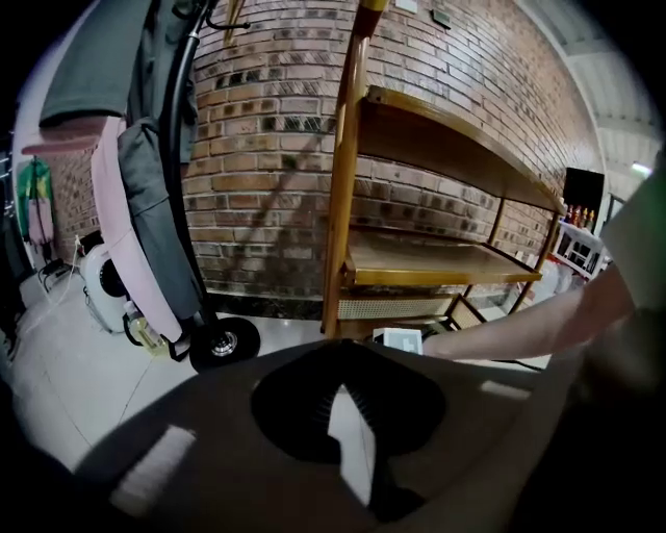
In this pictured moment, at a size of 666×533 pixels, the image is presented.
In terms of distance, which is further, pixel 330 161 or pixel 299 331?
pixel 299 331

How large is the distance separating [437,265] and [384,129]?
232mm

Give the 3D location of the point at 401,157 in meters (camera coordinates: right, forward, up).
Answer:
(0.156, 0.312, 0.250)

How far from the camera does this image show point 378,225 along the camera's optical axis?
51.1cm

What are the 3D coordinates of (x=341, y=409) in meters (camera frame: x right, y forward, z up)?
(0.021, 0.368, -0.434)

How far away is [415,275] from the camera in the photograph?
212 mm

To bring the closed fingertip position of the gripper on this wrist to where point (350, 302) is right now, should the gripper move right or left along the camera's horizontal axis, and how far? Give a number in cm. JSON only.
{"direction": "right", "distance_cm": 4.9}

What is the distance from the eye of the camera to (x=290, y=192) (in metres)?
0.441

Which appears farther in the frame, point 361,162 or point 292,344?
point 292,344

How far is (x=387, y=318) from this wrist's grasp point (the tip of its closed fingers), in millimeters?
590

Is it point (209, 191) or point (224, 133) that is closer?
point (224, 133)

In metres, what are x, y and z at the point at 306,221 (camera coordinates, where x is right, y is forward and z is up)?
(-0.089, 0.483, 0.136)

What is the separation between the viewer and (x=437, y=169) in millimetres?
340

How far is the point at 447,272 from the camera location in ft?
0.718

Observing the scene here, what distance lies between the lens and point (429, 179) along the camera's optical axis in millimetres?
447

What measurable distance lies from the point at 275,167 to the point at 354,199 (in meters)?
0.258

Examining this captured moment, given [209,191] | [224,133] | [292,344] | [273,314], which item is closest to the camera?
[224,133]

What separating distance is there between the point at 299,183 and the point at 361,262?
348 mm

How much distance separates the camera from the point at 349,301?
22.50 inches

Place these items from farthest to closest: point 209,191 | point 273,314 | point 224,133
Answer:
point 273,314 → point 209,191 → point 224,133

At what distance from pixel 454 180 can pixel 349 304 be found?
60.3 centimetres

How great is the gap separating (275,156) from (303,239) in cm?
27.2

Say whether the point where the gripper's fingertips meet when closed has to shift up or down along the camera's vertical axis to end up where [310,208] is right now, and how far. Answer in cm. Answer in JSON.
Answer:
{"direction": "up", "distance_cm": 22.4}

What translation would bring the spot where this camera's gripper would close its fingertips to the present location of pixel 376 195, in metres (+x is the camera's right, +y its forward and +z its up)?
(0.123, 0.355, 0.271)

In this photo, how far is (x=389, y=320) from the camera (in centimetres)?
63.7

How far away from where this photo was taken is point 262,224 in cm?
47.7

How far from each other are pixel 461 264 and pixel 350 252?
235 millimetres
